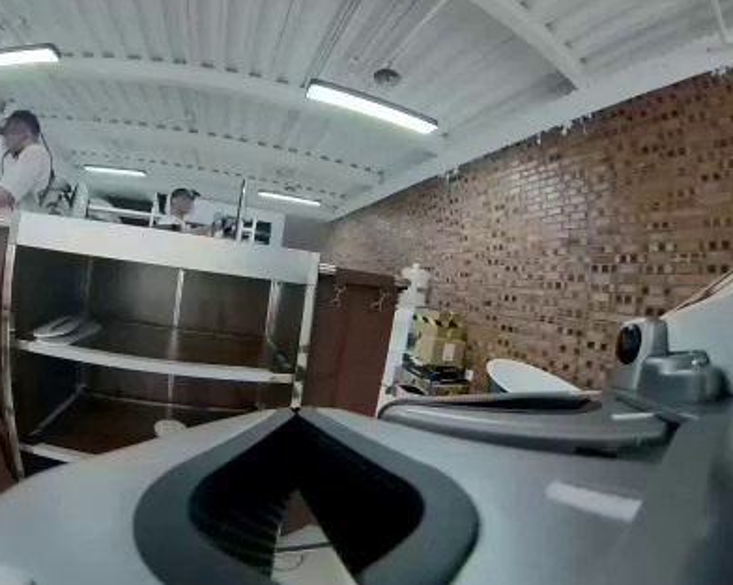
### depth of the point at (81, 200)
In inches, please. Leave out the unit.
38.7

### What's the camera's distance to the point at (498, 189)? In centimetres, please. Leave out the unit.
250.7

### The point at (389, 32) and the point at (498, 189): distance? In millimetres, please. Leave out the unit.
1606

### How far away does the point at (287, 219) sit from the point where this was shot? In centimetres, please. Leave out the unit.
499.2

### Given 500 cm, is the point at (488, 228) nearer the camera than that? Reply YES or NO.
YES

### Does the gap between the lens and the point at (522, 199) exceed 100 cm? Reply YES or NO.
YES

